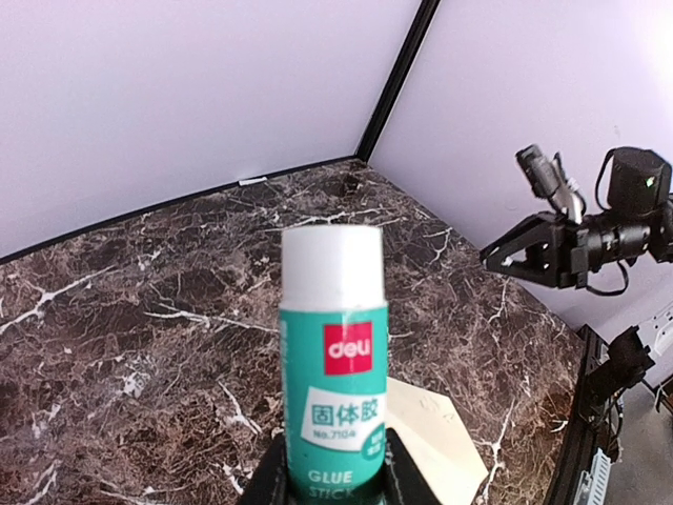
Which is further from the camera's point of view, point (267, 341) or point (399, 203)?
point (399, 203)

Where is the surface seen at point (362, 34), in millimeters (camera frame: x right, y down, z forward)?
(70, -448, 643)

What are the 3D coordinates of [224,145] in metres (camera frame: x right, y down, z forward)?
(-0.179, -0.187, 0.589)

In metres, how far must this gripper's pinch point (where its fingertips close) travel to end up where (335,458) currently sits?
0.029

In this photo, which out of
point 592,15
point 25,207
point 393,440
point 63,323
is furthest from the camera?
point 592,15

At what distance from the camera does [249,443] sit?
12.69 inches

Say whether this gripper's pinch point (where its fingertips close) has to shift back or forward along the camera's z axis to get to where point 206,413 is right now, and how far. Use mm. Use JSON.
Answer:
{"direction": "forward", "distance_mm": 237}

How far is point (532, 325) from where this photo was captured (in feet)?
2.043

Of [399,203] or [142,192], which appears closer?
[142,192]

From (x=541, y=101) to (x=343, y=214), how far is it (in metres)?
0.489

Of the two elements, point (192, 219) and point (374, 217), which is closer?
point (192, 219)

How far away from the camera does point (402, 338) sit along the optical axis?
49.5 cm

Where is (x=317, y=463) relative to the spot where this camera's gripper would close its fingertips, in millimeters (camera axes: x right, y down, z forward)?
(-5, -11, -26)

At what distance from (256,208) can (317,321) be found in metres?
0.555

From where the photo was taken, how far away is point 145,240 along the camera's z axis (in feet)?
1.532

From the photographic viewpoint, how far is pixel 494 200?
77.3 cm

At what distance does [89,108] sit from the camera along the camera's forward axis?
36.4 cm

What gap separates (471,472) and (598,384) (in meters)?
0.352

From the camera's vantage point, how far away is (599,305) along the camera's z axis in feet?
2.220

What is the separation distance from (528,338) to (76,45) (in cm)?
82.4

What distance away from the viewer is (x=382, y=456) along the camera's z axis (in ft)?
0.236

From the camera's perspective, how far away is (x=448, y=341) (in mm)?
519

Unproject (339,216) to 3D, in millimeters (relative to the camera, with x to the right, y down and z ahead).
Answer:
(21, -70, 668)

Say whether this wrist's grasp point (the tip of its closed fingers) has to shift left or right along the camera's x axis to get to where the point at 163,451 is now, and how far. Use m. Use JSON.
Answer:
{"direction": "left", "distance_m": 0.158}

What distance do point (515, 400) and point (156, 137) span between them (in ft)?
2.191

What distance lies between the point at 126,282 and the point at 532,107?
80.7 centimetres

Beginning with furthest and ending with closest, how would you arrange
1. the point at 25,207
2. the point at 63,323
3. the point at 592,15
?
the point at 592,15 > the point at 25,207 > the point at 63,323
